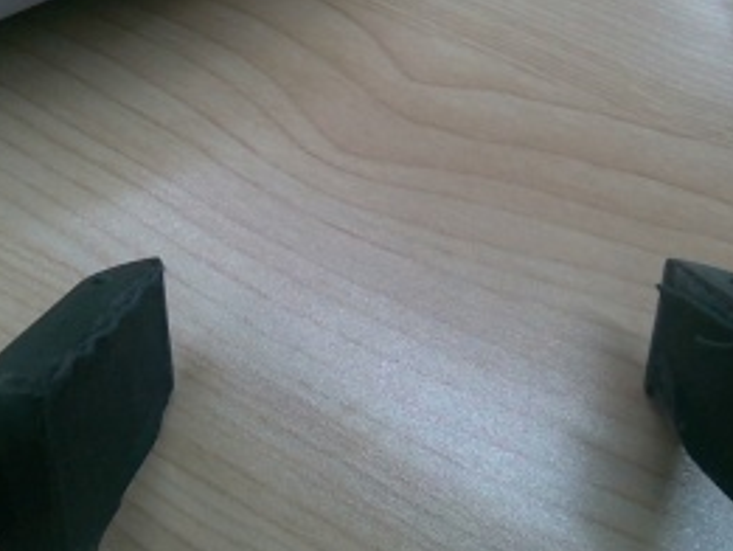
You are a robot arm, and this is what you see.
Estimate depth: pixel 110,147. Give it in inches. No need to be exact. 5 in.
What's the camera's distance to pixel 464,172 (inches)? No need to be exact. 5 in.
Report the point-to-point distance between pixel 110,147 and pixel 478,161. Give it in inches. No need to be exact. 3 in.
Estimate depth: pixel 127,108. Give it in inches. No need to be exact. 5 in.
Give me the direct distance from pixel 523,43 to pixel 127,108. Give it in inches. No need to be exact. 4 in.
